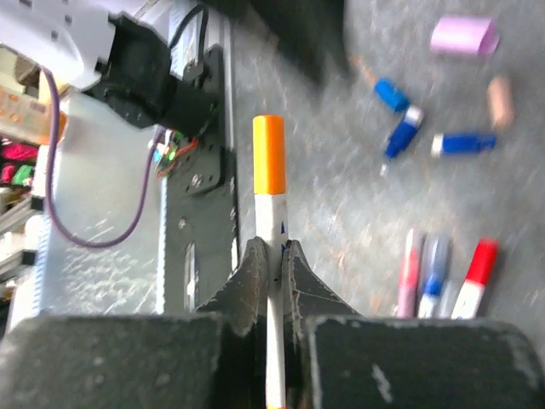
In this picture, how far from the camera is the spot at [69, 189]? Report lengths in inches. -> 26.3 inches.
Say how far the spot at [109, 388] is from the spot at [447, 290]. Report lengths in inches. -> 9.8 inches.
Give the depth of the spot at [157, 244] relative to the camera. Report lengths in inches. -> 18.2 inches.
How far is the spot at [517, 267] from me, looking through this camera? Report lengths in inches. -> 8.8 inches.
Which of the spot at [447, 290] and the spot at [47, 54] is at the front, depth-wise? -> The spot at [447, 290].
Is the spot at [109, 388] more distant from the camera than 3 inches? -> No.
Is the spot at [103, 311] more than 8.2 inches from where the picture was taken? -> Yes.
